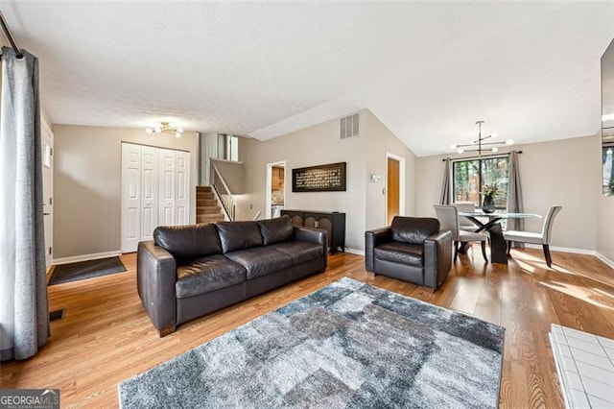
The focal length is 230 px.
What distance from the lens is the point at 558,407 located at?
49.0 inches

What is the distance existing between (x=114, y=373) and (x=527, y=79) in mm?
5509

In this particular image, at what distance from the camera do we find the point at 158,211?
495 centimetres

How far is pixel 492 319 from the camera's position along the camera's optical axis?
2.15 metres

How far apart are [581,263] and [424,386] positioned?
187 inches

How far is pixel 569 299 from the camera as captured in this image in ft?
8.38

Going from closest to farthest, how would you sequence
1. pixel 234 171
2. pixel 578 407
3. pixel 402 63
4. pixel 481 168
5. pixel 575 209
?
pixel 578 407 → pixel 402 63 → pixel 575 209 → pixel 481 168 → pixel 234 171

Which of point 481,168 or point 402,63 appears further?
point 481,168

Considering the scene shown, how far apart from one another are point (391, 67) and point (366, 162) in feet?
6.07

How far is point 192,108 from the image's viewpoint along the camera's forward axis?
3.65 metres

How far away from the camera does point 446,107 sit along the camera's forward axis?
411 cm

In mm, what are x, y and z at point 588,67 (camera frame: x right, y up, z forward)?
(3590, 1743, 2889)

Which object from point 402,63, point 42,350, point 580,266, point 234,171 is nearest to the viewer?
point 42,350

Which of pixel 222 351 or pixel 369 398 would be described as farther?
pixel 222 351

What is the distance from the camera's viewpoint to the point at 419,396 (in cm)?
130

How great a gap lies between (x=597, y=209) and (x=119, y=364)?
757 cm

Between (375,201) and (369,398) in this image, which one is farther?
(375,201)

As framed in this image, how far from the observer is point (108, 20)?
68.7 inches

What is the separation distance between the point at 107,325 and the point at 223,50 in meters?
2.80

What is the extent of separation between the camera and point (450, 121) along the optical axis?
458cm

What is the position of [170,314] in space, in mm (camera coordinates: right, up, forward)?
(-1157, -930, 1918)

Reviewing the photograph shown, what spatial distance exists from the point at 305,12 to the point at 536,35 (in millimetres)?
2642

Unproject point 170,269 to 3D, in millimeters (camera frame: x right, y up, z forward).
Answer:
(-1164, -551, 1929)
